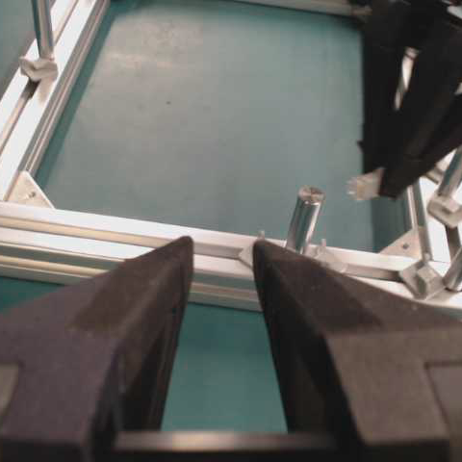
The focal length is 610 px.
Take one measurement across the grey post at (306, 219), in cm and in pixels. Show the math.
Physical span ~ 1.2 cm
Edges: (293, 215), (315, 223)
Span in the image = sqrt((315 - 293)**2 + (223 - 215)**2) = 23 px
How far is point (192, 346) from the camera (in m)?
0.321
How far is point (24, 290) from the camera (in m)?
0.334
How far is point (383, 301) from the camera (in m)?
0.091
